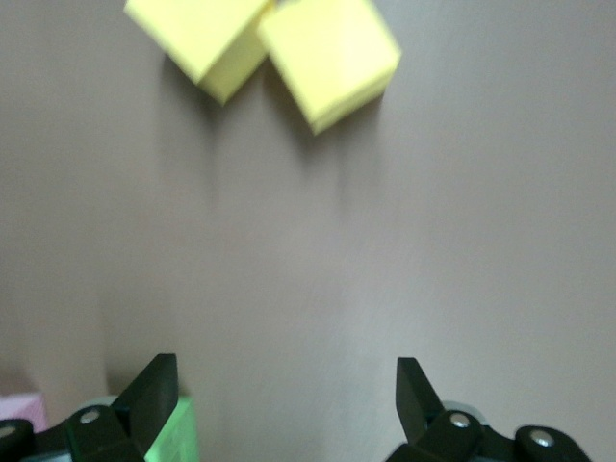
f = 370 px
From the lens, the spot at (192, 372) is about thirty-one centimetres away.
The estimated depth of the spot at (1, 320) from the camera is thirty-one centimetres.
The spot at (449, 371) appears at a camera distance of twenty-nine centimetres.
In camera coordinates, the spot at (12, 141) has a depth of twenty-nine centimetres.
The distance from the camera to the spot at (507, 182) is twenty-seven centimetres.
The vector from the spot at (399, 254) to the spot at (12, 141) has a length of thirty-one centimetres.
